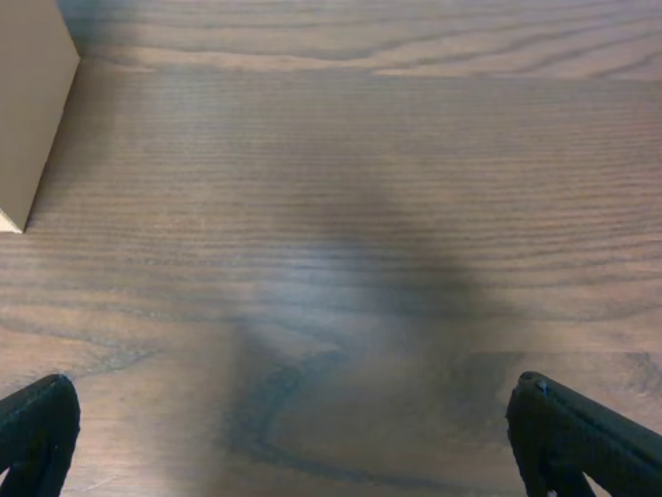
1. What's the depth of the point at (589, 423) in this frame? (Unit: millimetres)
76 mm
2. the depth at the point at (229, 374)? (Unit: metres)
0.184 m
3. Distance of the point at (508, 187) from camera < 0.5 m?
yes
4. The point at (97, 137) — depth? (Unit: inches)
9.5 in
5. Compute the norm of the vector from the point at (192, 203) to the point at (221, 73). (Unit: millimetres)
101 mm
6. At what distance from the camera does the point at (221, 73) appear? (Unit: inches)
10.8 in
